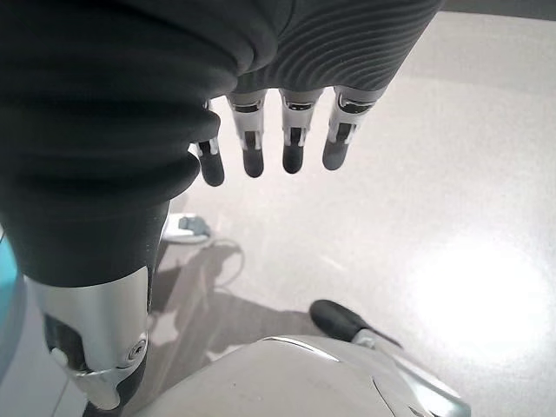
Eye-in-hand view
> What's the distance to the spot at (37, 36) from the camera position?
roughly 0.042 m
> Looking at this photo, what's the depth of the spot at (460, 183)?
roughly 0.553 m
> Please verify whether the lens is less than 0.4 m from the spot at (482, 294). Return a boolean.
false
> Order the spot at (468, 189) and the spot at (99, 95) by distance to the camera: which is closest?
the spot at (99, 95)
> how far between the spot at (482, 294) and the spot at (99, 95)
roughly 0.656 m
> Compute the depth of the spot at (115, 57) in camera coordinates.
roughly 0.047 m
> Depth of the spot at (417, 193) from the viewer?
roughly 0.573 m
